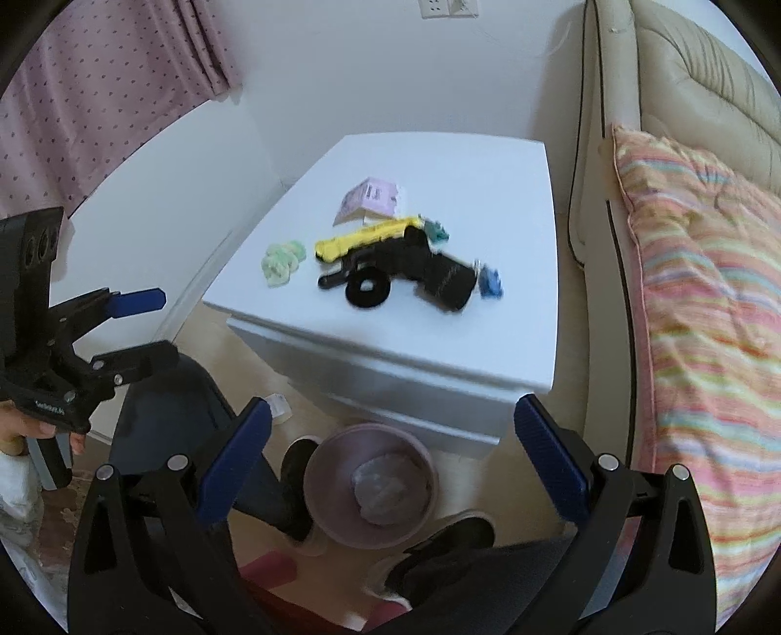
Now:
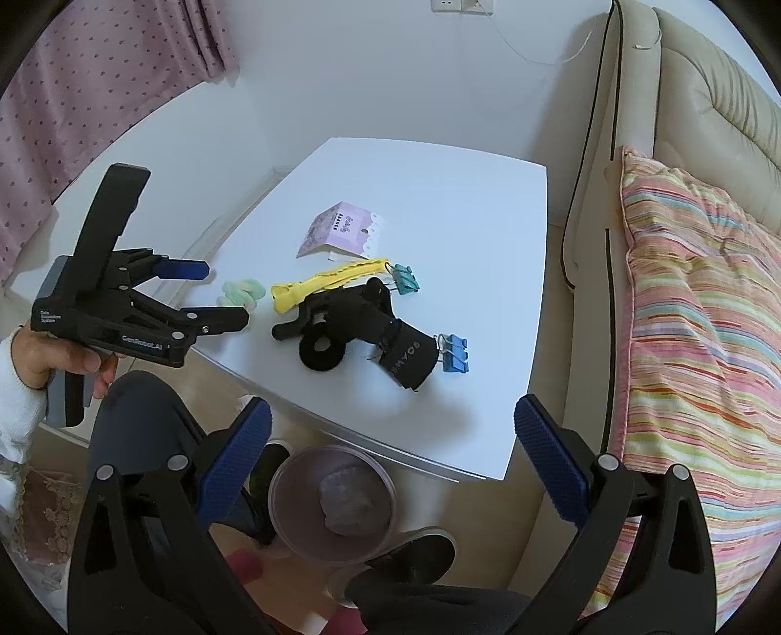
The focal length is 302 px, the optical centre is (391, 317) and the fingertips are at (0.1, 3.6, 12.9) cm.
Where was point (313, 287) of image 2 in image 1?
[354, 240]
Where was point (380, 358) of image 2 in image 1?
[424, 288]
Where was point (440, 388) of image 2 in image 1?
[479, 311]
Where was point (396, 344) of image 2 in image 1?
[438, 270]
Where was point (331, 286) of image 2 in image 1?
[369, 240]
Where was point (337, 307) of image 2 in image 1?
[379, 250]
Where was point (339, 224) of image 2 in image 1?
[370, 193]
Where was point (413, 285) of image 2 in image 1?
[443, 235]
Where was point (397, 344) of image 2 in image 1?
[439, 270]
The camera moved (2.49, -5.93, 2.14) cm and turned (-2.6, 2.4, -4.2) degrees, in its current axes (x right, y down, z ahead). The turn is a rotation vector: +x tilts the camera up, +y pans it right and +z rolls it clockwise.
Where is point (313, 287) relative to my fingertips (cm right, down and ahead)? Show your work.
Match in image 1: (354, 240)
Lens distortion: small
Without the rotation = (354, 240) rotated by (2.6, -2.4, 4.2) degrees = (347, 222)
Disparity in y = 222 − 287 = -65 px
Pixels from centre = 222 − 317 = -95 px
Depth = (focal length × move down − pixels from centre × move ahead) / disparity = (302 × (-5.93) − (-95) × 2.14) / (-65) = (-1790.86 − (-203.3)) / (-65) = -1587.56 / (-65) = 24.4 cm
Right of the camera ≈ -6.5 cm
Down from the camera ≈ -2.5 cm
From the fingertips = (right, down, depth) − fingertips = (-6.5, -2.5, 24.4) − (0.1, 3.6, 12.9) = (-6.6, -6.1, 11.5) cm
Between the fingers? no
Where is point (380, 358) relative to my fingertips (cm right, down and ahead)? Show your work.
Match in image 1: (424, 288)
Lens distortion: small
Without the rotation = (424, 288) rotated by (2.6, -2.4, 4.2) degrees = (414, 276)
Disparity in y = 276 − 358 = -82 px
Pixels from centre = 276 − 317 = -41 px
Depth = (focal length × move down − pixels from centre × move ahead) / disparity = (302 × (-5.93) − (-41) × 2.14) / (-82) = (-1790.86 − (-87.74)) / (-82) = -1703.12 / (-82) = 20.8 cm
Right of the camera = (x − centre x) × depth / focal length = (380 − 391) × 20.8 / 302 = -0.8 cm
Down from the camera = (y − centre y) × depth / focal length = (358 − 317) × 20.8 / 302 = 2.8 cm
From the fingertips = (right, down, depth) − fingertips = (-0.8, 2.8, 20.8) − (0.1, 3.6, 12.9) = (-0.9, -0.8, 7.9) cm
Between the fingers? no
